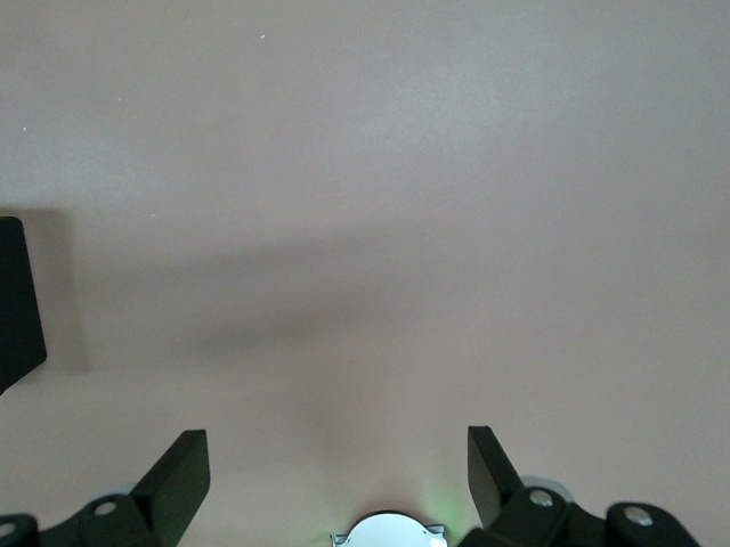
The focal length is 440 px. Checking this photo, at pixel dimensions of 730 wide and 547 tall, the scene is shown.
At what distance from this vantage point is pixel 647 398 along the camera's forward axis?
2.132 feet

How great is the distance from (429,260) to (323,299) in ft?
0.52

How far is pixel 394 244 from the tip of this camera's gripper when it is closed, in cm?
45.9

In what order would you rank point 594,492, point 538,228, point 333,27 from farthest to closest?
point 594,492 → point 538,228 → point 333,27

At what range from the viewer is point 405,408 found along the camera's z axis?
0.67 m

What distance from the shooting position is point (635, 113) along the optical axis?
0.56m

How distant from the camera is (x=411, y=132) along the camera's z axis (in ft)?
1.88

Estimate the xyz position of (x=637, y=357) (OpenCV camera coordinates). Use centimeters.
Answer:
(39.0, 11.9, 63.5)

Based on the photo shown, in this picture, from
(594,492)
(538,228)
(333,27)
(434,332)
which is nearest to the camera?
(333,27)

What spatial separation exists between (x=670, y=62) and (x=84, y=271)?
832 millimetres

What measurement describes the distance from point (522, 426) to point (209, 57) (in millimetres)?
683

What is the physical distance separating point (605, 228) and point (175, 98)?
0.60 meters

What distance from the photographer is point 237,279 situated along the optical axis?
63.1cm

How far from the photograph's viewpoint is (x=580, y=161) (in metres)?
0.57

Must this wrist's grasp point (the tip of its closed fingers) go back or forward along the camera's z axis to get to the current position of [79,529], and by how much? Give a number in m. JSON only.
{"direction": "back", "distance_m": 0.066}

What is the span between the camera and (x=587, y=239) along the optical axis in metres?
0.60

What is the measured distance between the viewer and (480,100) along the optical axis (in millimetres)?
559

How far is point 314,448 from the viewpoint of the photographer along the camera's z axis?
27.34 inches

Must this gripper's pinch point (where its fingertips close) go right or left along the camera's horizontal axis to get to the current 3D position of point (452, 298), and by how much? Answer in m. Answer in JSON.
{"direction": "right", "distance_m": 0.130}

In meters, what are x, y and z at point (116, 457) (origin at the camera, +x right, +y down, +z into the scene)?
(-0.410, 0.298, 0.714)

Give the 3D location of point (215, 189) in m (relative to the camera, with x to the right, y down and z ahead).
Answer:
(-0.209, -0.117, 0.601)

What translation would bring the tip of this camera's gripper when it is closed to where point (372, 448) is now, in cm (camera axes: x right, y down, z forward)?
(1.8, 21.2, 52.7)

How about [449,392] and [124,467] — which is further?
[124,467]

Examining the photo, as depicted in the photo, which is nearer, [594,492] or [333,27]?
[333,27]

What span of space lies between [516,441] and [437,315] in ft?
0.79

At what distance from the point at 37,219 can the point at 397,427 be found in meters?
0.61
